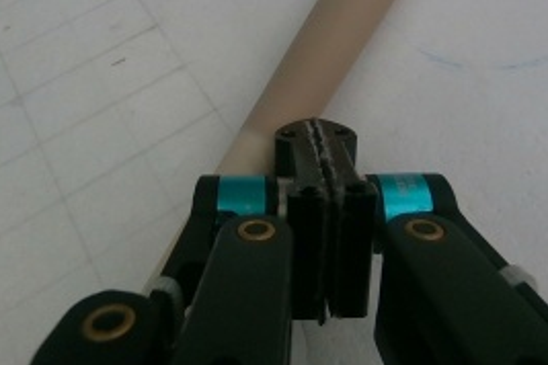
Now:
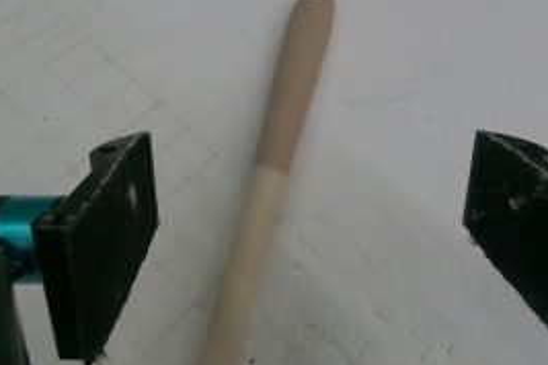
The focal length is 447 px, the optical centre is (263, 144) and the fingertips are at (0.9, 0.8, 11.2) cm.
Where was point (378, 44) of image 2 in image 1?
out of view
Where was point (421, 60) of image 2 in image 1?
out of view
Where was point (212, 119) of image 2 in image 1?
[223, 57]
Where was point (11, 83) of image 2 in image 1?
out of view
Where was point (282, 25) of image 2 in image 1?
out of view
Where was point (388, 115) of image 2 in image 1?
[499, 89]
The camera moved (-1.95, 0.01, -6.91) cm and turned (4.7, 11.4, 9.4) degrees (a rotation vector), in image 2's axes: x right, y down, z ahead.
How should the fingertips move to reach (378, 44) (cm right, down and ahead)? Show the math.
Match in image 1: out of view, so can't triangulate
Estimated depth ≈ 22.9 cm
Right of the camera = (x − centre x) × depth / focal length = (378 − 263) × 22.9 / 447 = 5.9 cm
Down from the camera = (y − centre y) × depth / focal length = (44 − 144) × 22.9 / 447 = -5.1 cm
From the fingertips = (right, down, depth) − fingertips = (5.9, -5.1, 22.9) − (0.9, 0.8, 11.2) = (5.0, -5.9, 11.7) cm
Between the fingers? no
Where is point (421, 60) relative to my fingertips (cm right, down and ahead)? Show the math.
Match in image 1: out of view, so can't triangulate
Estimated depth ≈ 22.4 cm
Right of the camera = (x − centre x) × depth / focal length = (421 − 263) × 22.4 / 447 = 7.9 cm
Down from the camera = (y − centre y) × depth / focal length = (60 − 144) × 22.4 / 447 = -4.2 cm
From the fingertips = (right, down, depth) − fingertips = (7.9, -4.2, 22.4) − (0.9, 0.8, 11.2) = (7.0, -5.0, 11.2) cm
Between the fingers? no
